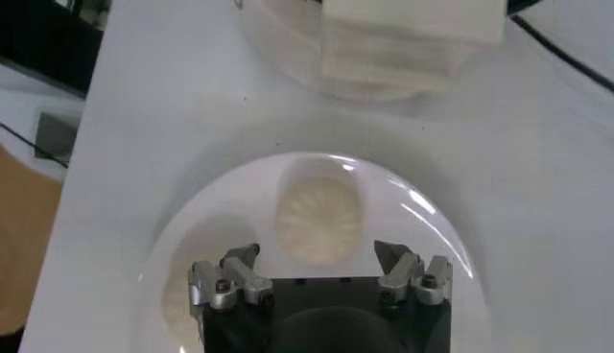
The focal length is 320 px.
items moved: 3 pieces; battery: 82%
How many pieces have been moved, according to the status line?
According to the status line, 3 pieces have been moved.
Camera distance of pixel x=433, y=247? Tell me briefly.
I'd estimate 29.7 cm.
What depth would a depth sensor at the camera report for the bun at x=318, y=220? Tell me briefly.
The depth is 30.4 cm.
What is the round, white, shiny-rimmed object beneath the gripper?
It is a plate.
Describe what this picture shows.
A robot gripper is held over a white plate with pale, round bun-like items on it, on a white table with another white object behind.
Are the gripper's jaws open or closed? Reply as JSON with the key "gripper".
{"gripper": "open"}
